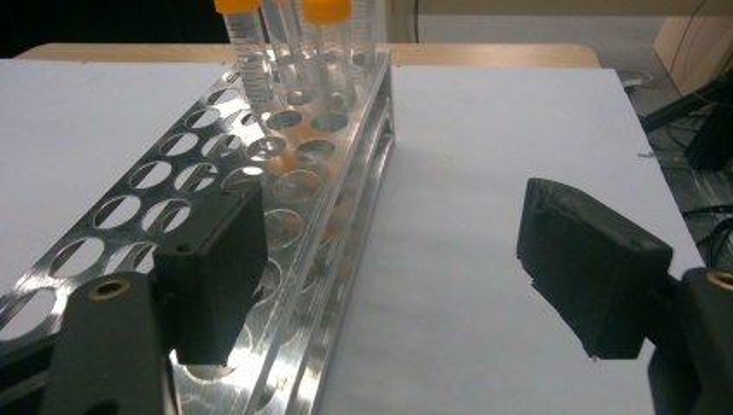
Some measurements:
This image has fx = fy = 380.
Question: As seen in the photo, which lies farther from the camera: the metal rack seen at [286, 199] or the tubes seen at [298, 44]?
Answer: The tubes.

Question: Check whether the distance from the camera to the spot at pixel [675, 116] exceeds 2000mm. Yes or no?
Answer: No.

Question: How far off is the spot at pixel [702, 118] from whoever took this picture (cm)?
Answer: 121.4cm.

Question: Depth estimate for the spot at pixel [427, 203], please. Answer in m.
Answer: 0.247m.

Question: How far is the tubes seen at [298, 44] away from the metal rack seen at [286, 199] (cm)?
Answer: 10.0cm.

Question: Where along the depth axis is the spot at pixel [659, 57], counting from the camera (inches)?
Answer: 67.2in.

